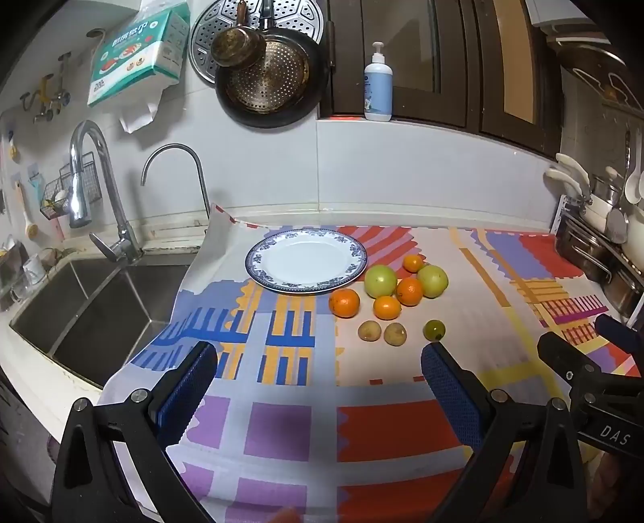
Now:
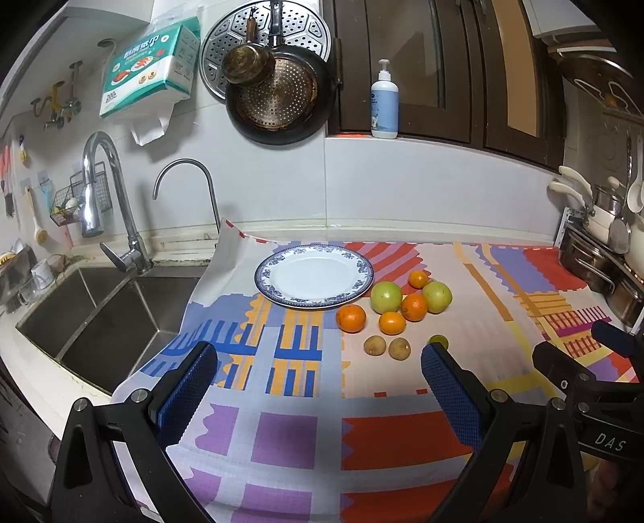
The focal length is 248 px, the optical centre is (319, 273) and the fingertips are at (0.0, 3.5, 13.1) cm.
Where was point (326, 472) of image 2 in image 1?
[322, 464]
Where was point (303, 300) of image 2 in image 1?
[295, 285]
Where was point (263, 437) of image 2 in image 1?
[256, 429]
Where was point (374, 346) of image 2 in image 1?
[369, 332]
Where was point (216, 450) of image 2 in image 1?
[208, 443]
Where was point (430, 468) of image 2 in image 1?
[428, 460]
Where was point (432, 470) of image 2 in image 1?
[430, 462]
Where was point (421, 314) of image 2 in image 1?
[416, 298]
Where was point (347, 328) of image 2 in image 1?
[341, 313]
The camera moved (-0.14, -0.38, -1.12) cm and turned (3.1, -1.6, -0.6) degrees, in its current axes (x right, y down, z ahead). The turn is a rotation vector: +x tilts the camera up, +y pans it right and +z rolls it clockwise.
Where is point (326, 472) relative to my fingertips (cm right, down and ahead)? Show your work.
Match in image 1: (322, 464)
Lens distortion: too large to triangulate
Estimated depth ≈ 17.7 cm
Right of the camera ≈ 0.7 cm
Down from the camera ≈ 18.7 cm
Offset = (right, down, depth) - fingertips = (0.7, 18.7, 17.7) - (0.0, 3.5, 13.1) = (0.7, 15.2, 4.6) cm
Between the fingers? no
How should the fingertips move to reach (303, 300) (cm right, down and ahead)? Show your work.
Match in image 1: (295, 285)
Lens distortion: small
Without the rotation = (295, 285) rotated by (-3.1, 1.6, 0.6) degrees = (302, 298)
Shift in y = 298 - 300 = -2 px, too small to triangulate
Estimated depth ≈ 39.3 cm
Right of the camera = (x - centre x) · depth / focal length = (303 - 319) · 39.3 / 248 = -2.5 cm
Down from the camera = (y - centre y) · depth / focal length = (300 - 273) · 39.3 / 248 = 4.3 cm
Offset = (right, down, depth) - fingertips = (-2.5, 4.3, 39.3) - (0.0, 3.5, 13.1) = (-2.5, 0.8, 26.2) cm
Between the fingers? no
